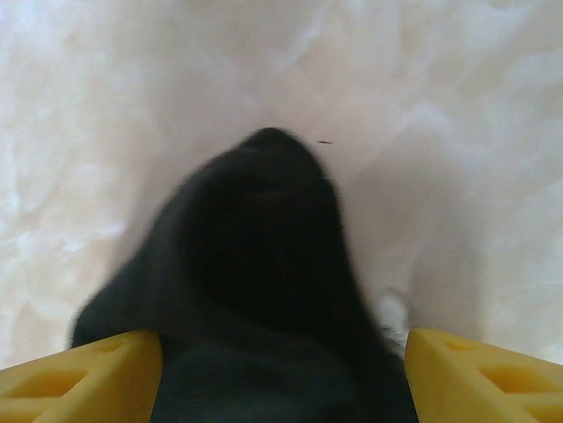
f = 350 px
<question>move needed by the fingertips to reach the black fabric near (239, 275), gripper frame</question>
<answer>left by 1.3cm; up by 1.0cm; forward by 1.9cm</answer>
